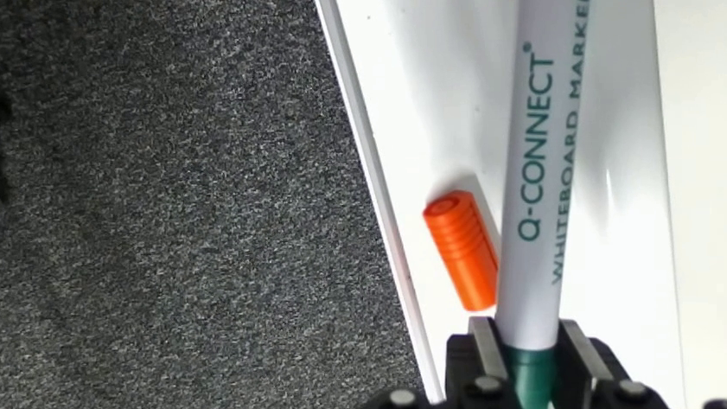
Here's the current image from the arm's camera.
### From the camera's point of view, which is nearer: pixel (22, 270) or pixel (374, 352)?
pixel (22, 270)

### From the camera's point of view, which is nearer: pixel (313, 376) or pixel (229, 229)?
pixel (229, 229)

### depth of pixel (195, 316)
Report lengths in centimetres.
around 104.3 centimeters

